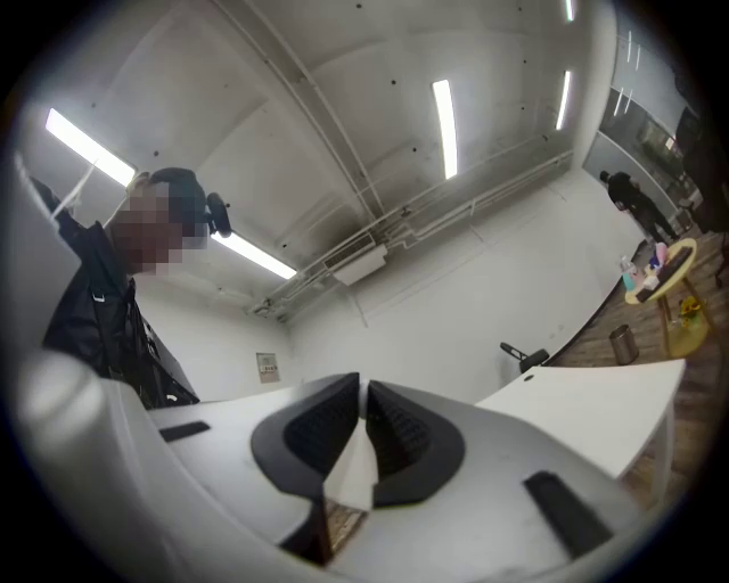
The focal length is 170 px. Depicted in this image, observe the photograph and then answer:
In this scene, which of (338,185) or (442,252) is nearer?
(338,185)

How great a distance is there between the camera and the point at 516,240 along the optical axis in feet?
8.09

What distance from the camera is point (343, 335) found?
328.4 centimetres

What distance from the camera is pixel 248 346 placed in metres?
2.75

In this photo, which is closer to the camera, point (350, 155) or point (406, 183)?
point (350, 155)

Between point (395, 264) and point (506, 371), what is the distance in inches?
104.84

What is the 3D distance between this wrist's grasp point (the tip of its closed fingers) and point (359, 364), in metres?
3.15

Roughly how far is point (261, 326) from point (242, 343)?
2.131 feet

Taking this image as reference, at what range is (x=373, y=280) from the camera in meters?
3.44

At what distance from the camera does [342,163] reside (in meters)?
1.82

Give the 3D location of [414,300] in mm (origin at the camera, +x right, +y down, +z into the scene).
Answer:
(908, 207, 2967)

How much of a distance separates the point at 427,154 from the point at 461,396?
396.8cm

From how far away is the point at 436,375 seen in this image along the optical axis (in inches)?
94.14

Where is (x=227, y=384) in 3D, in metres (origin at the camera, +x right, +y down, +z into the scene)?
(-2.085, 1.477, 2.021)

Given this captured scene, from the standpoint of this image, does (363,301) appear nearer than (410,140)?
No

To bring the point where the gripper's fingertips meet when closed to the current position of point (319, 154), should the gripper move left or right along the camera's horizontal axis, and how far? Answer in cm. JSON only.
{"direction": "left", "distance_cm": 51.4}

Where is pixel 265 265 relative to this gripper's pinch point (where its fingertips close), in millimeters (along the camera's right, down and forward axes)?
(-1277, -352, 1980)

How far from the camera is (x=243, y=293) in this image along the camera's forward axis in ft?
9.60

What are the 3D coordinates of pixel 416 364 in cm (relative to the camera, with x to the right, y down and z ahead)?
(86.5, 124.3, 257.6)

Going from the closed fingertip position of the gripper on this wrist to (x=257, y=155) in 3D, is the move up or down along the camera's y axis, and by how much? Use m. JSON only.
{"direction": "up", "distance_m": 1.615}

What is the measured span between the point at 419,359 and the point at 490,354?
1.11 m

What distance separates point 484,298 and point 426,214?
6.212ft

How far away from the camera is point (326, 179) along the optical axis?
212.7cm

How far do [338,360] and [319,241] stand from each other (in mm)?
2261

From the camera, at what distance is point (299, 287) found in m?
3.25

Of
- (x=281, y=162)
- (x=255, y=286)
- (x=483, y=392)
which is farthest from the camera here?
(x=255, y=286)

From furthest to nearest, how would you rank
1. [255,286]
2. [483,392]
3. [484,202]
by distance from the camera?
[255,286] > [484,202] > [483,392]
